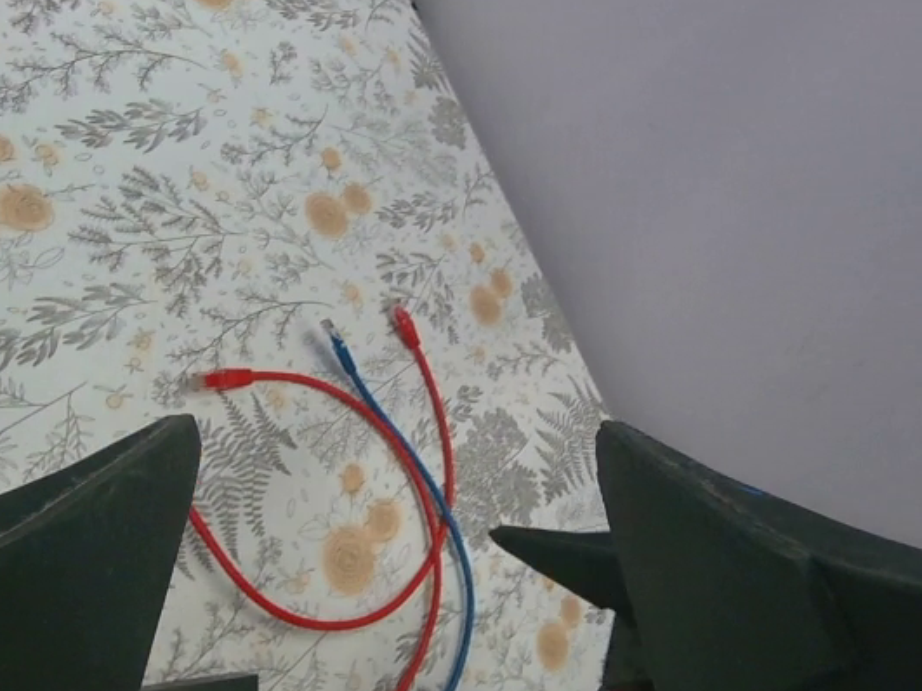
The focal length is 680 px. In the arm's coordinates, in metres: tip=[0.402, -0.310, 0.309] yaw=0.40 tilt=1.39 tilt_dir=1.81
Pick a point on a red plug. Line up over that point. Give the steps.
Red plug: at (224, 379)
Spot straight below the gripper: (36, 568)
Error right in the image ≈ 0.081 m
Error up in the image ≈ 0.123 m
Image right, in the arm's axes = (cos(yaw), sin(yaw)) = (cos(0.40), sin(0.40)) = (0.921, 0.389)
Image up, in the arm's axes = (-sin(yaw), cos(yaw)) = (-0.389, 0.921)
Move = error right * image right + error up * image up = 0.081 * (0.921, 0.389) + 0.123 * (-0.389, 0.921) = (0.027, 0.145) m
Target = tip + move = (0.402, -0.310) + (0.027, 0.145) = (0.429, -0.165) m
Length of the move = sqrt(0.027^2 + 0.145^2) = 0.147 m
Lined up already (within 0.02 m)? 0.147 >= 0.02, so no
